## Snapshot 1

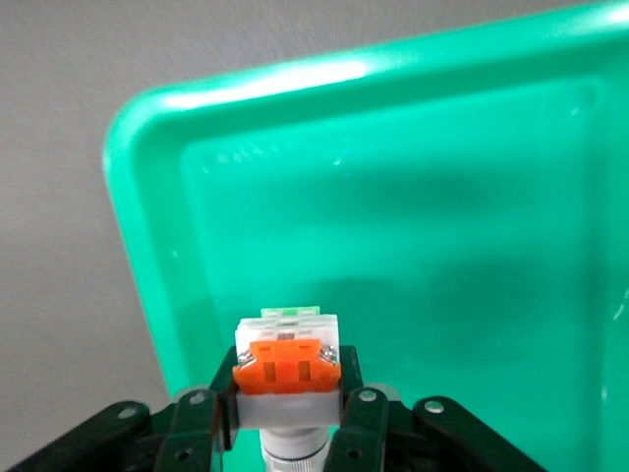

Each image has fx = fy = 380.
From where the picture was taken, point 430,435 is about 10.2cm away.
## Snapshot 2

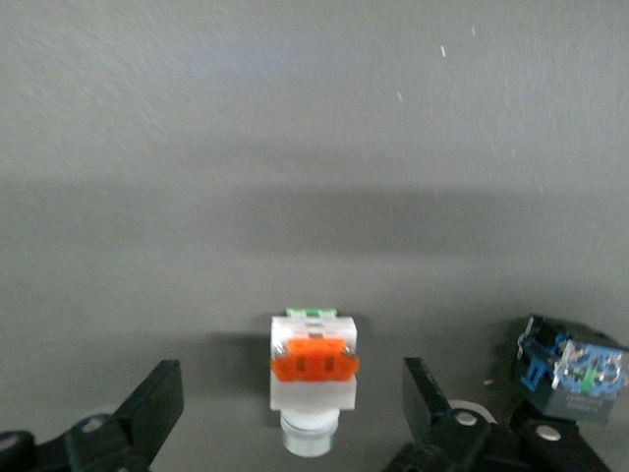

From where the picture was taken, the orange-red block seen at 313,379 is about 15.7cm away.
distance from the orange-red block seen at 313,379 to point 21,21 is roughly 18.0cm
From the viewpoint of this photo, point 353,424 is 20.4cm away.
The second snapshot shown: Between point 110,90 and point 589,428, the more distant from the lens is point 589,428.
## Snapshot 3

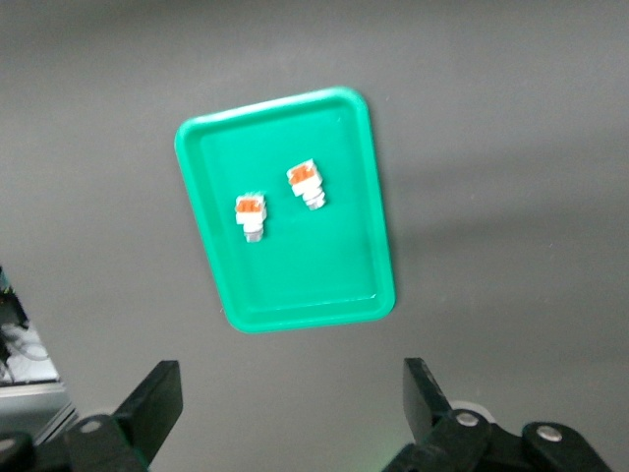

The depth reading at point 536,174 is 50.1cm.
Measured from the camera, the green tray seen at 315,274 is 58.9cm away.
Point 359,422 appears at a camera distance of 67.8cm.
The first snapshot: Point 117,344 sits 23.9cm from the camera.
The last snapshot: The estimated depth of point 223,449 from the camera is 74.0cm.
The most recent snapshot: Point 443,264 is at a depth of 55.9cm.
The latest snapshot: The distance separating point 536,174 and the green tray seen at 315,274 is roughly 33.6cm.
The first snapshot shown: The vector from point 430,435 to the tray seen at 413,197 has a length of 12.2cm.
